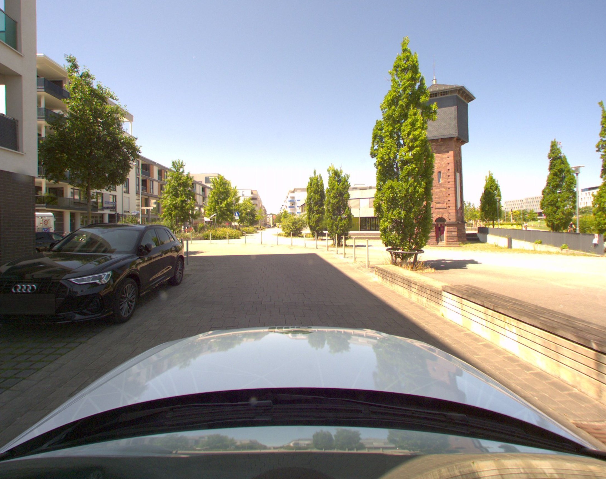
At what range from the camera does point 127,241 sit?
20.0 feet

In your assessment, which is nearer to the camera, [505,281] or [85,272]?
[85,272]

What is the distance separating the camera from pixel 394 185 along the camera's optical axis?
337 inches

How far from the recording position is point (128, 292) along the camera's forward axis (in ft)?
14.3

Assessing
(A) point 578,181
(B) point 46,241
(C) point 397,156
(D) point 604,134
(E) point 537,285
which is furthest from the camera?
(A) point 578,181

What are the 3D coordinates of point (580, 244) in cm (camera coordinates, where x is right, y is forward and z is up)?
(1373, 1441, -21)

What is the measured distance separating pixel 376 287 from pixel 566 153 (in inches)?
834

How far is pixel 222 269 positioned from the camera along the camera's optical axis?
9.23 meters

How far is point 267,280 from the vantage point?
283 inches

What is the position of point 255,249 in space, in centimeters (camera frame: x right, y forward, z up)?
(-313, 1728, -60)

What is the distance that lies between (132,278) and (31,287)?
129 cm

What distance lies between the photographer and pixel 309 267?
9.66 meters

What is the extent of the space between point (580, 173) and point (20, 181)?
26339 millimetres

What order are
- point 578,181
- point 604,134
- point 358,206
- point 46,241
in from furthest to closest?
point 358,206 > point 578,181 > point 604,134 > point 46,241

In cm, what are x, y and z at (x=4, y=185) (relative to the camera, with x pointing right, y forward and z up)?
(-819, 677, 144)

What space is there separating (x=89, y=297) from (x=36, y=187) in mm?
7261

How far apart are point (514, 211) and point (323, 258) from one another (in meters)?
54.1

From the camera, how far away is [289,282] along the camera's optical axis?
714cm

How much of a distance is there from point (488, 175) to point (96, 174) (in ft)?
146

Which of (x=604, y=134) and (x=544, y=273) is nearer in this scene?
(x=544, y=273)

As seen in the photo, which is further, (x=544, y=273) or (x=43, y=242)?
(x=544, y=273)

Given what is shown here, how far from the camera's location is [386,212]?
939cm

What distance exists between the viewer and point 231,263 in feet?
35.6
